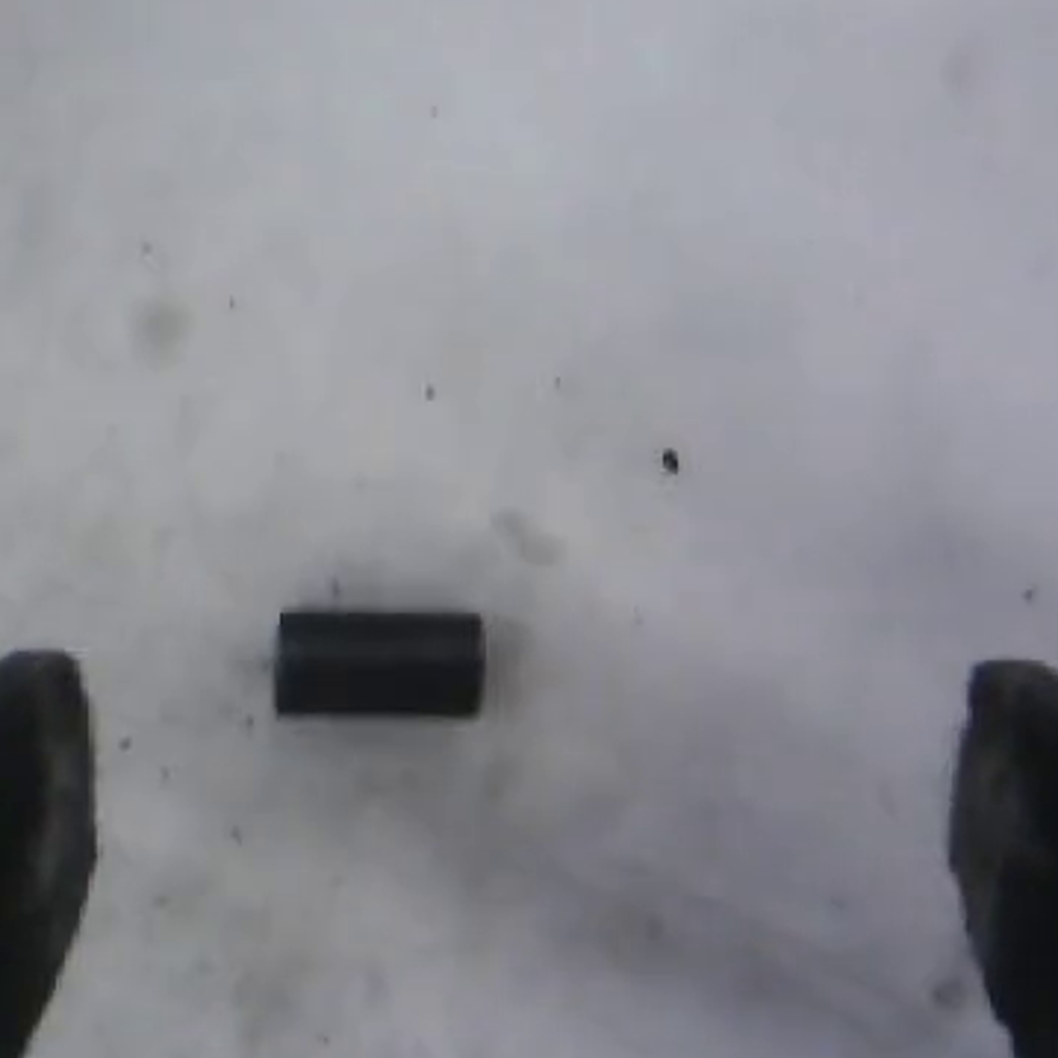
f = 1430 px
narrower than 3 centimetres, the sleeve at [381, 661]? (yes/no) Yes
